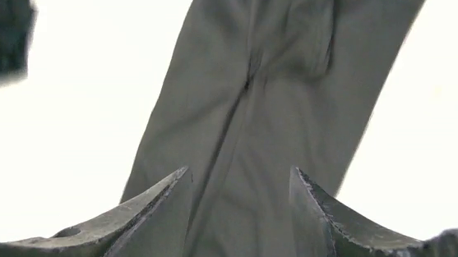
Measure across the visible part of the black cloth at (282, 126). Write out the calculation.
Real size ≈ 21.7 cm
Endpoints: (165, 79), (352, 155)
Apparent size = sqrt((352 - 165)^2 + (155 - 79)^2) = 202 px
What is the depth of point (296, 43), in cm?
31.3
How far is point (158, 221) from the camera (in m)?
0.098
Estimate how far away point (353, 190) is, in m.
0.298
